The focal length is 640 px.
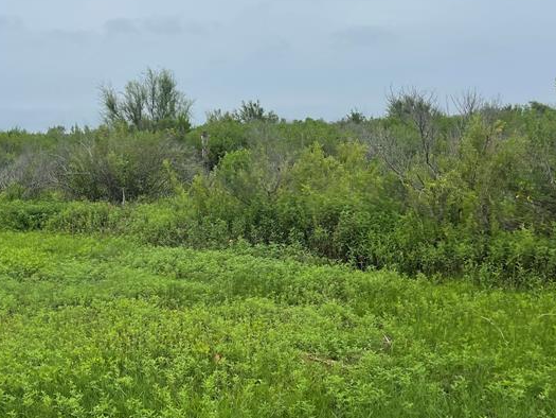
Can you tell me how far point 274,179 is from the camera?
40.5 ft

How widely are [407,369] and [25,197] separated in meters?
14.9

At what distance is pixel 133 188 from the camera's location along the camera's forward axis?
1724cm

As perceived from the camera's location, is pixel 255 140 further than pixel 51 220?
Yes

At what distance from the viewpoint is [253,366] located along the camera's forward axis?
500cm

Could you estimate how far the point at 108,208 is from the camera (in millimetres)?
14477

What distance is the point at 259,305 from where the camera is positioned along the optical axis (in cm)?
692

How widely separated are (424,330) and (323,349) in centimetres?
98

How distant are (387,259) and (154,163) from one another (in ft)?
32.7

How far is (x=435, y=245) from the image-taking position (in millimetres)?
9186

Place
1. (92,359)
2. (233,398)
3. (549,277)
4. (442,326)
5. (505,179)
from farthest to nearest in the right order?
(505,179), (549,277), (442,326), (92,359), (233,398)

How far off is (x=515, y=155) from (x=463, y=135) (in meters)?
1.29

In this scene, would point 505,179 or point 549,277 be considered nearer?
point 549,277

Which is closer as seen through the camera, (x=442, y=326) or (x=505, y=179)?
(x=442, y=326)

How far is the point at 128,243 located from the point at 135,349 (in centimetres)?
591

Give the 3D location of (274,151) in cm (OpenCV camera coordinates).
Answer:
(-12, -151, 1691)

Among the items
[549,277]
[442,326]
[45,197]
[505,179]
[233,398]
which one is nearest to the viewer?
[233,398]

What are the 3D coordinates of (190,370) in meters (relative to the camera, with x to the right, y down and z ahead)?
(-0.70, 1.27, 4.98)

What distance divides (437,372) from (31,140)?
2434cm

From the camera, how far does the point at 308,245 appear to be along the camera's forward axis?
10.4 metres

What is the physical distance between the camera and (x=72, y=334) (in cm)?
587

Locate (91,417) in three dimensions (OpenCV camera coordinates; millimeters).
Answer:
(-1241, 1388, 4141)

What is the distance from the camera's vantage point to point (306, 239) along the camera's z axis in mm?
10525
